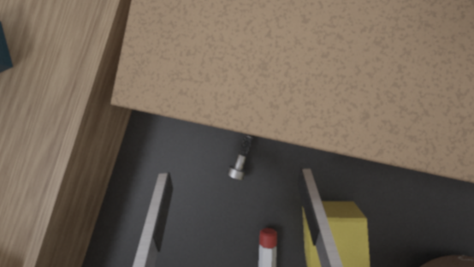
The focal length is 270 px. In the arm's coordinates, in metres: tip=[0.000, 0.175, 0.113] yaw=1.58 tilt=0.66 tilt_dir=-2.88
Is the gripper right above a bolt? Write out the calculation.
Bolt: pixel (240, 160)
Where the gripper would land if lowered vertically: (247, 163)
Error right in the image: about -0.003 m
Error up in the image: about 0.003 m
Image right, in the arm's axes = (cos(yaw), sin(yaw)) = (cos(1.58), sin(1.58)) = (-0.009, 1.000)
Image up, in the arm's axes = (-sin(yaw), cos(yaw)) = (-1.000, -0.009)
Move = error right * image right + error up * image up = -0.003 * (-0.009, 1.000) + 0.003 * (-1.000, -0.009) = (-0.003, -0.003) m
Goal = tip + move = (0.000, 0.175) + (-0.003, -0.003) = (-0.003, 0.172) m
Length of the move = sqrt((-0.003)^2 + (-0.003)^2) = 0.004 m
Lined up (within 0.02 m)? 0.004 < 0.02, so yes
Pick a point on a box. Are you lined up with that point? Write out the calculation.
Box: pixel (333, 26)
Where the gripper would land if lowered vertically: (247, 163)
Error right in the image: about 0.048 m
Error up in the image: about 0.069 m
Image right, in the arm's axes = (cos(yaw), sin(yaw)) = (cos(1.58), sin(1.58)) = (-0.009, 1.000)
Image up, in the arm's axes = (-sin(yaw), cos(yaw)) = (-1.000, -0.009)
Move = error right * image right + error up * image up = 0.048 * (-0.009, 1.000) + 0.069 * (-1.000, -0.009) = (-0.069, 0.047) m
Goal = tip + move = (0.000, 0.175) + (-0.069, 0.047) = (-0.069, 0.222) m
Length of the move = sqrt((-0.069)^2 + 0.047^2) = 0.083 m
Lined up (within 0.02 m)? 0.083 >= 0.02, so no
